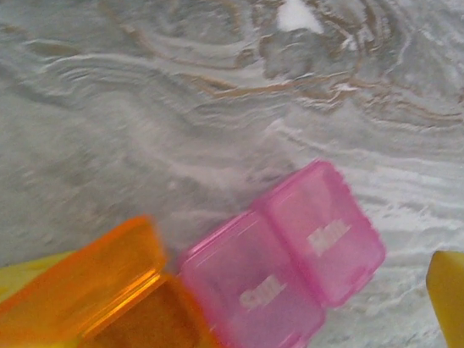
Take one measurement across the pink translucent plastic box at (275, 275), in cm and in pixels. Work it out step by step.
Real size ≈ 5.6 cm
Endpoints: (212, 324), (361, 211)
Apparent size = √((361 − 212)² + (324 − 211)²) = 187 px
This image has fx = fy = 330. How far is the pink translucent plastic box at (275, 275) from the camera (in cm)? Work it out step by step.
Depth = focal length × real size / apparent size = 330 × 5.6 / 187 = 9.9 cm
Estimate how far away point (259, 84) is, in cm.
13.0
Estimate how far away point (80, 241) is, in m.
0.10
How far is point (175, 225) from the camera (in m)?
0.11
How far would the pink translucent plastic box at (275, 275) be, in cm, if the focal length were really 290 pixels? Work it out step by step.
Depth = focal length × real size / apparent size = 290 × 5.6 / 187 = 8.7 cm
